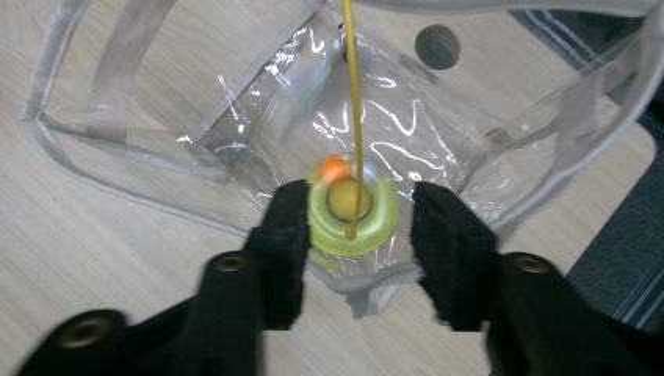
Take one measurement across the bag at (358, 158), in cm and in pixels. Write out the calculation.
True size ≈ 26.8 cm
Edges: (47, 158), (594, 158)
Size in pixels = 594 - 47 = 547 px
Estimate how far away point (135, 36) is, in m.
0.24
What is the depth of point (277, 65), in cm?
34.6
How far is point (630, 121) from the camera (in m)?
0.14
